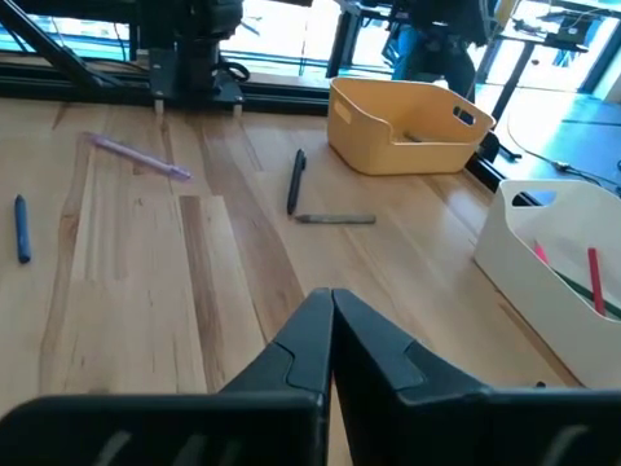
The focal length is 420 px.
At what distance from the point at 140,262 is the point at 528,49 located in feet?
10.378

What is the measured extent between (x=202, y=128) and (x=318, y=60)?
293.2 centimetres

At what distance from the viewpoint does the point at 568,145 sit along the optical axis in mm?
3373

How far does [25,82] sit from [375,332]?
23.17 inches

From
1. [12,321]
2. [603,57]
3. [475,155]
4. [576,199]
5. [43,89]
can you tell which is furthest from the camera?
[603,57]

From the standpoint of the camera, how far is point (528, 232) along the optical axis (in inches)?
17.71

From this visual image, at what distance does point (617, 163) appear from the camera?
10.729 feet

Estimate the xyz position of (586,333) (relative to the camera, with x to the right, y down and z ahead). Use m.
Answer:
(0.204, 0.074, 0.315)

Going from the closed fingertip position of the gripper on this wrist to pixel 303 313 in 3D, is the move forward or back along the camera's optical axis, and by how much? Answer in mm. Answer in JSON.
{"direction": "back", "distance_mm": 22}

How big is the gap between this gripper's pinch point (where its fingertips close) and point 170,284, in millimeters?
239

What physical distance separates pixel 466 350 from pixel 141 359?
0.239m

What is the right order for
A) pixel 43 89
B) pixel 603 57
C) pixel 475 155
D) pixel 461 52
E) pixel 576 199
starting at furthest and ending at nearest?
1. pixel 603 57
2. pixel 461 52
3. pixel 475 155
4. pixel 43 89
5. pixel 576 199

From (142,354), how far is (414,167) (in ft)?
1.303

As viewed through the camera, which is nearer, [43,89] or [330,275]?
[330,275]

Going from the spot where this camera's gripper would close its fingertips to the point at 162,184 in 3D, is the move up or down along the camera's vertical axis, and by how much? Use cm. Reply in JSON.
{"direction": "up", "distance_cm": 6.8}

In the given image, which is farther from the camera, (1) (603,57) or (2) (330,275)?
(1) (603,57)

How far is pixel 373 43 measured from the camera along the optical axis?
332.6 cm

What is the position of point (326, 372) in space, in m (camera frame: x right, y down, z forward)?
(0.002, 0.021, 0.065)

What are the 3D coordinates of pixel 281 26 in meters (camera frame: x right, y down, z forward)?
(-0.222, -1.562, 3.158)

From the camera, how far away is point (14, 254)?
307 millimetres

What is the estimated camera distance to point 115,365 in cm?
25.6

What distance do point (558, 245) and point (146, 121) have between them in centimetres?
50.3

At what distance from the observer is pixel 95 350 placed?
0.260 metres

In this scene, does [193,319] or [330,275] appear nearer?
[193,319]

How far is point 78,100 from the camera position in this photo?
1.720 ft

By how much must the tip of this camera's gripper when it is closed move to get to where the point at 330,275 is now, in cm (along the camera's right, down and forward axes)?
(1.0, 1.8, 25.6)

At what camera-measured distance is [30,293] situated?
0.930ft
